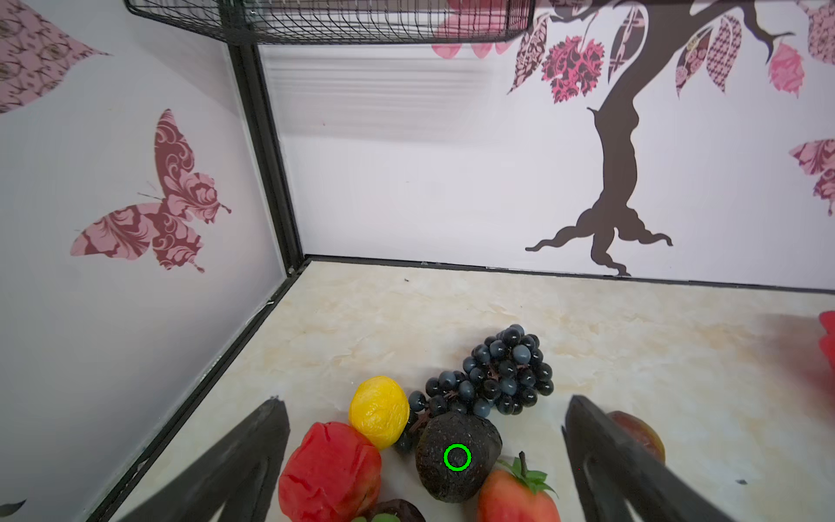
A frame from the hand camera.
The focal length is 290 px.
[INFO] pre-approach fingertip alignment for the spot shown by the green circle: 2.7 centimeters to the right and 14.7 centimeters down
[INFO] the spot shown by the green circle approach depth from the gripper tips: 7.1 centimeters
